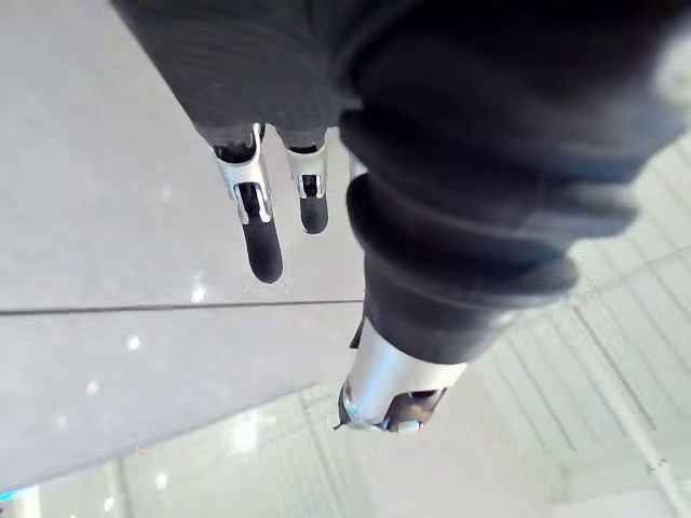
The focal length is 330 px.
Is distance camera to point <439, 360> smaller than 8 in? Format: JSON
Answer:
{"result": true}
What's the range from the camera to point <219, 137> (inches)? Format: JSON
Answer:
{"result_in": 4}
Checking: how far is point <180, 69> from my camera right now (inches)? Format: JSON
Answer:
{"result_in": 3}
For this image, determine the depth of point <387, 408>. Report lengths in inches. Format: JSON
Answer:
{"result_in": 8}
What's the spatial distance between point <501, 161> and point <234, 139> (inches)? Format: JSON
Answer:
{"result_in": 3}
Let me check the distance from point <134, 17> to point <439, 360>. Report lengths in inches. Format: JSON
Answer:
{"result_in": 5}
